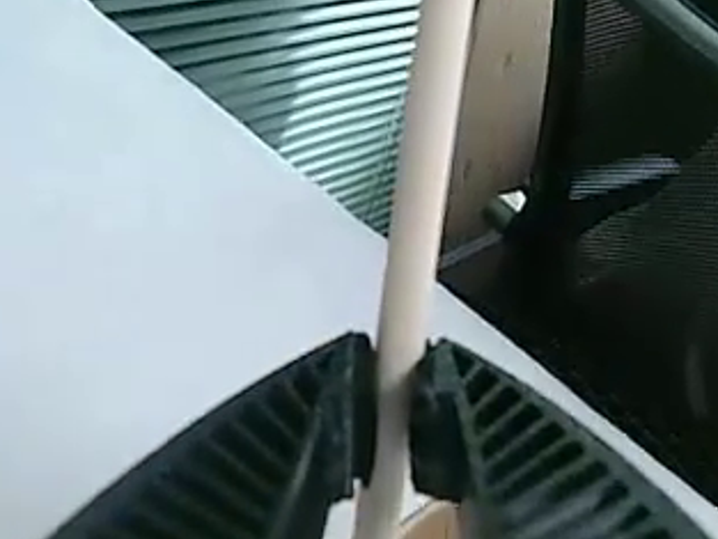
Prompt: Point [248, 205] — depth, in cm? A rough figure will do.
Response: Roughly 59 centimetres.

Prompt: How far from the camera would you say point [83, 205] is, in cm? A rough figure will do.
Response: About 55 centimetres from the camera.

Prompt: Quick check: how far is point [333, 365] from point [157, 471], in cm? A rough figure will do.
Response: Straight line: 3 centimetres.

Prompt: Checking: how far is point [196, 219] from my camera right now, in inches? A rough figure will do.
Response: 22 inches from the camera.

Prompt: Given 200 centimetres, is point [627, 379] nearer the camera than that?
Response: Yep

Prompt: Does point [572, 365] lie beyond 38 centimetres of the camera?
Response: Yep

